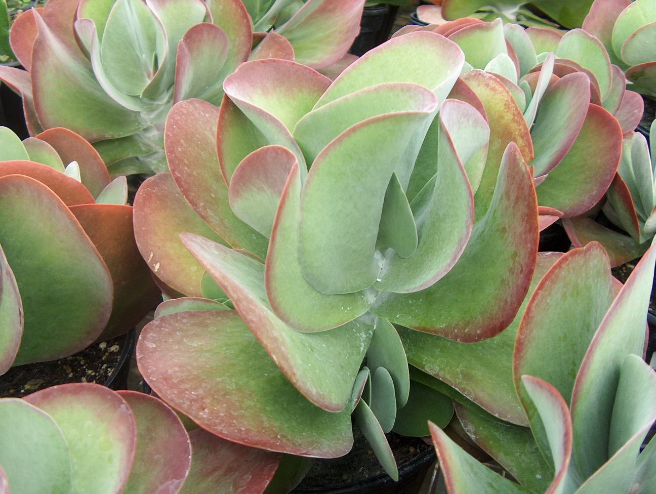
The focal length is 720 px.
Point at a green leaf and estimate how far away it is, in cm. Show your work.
Location: (235, 385)
Edge pixels: (144, 328), (347, 452)
Apparent span = sqrt((347 - 144)^2 + (452 - 328)^2) = 238 px
Actual span ≈ 14.2 cm
Depth = focal length * actual span / apparent span = 720 * 14.2 / 238 = 43.0 cm
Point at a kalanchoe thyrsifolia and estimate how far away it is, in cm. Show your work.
Location: (331, 242)
Edge pixels: (183, 412), (482, 71)
Apparent span = sqrt((482 - 183)^2 + (412 - 71)^2) = 454 px
Actual span ≈ 27.4 cm
Depth = focal length * actual span / apparent span = 720 * 27.4 / 454 = 43.5 cm
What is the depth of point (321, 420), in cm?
43.9
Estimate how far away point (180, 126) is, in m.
0.494
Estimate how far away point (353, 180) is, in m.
0.394
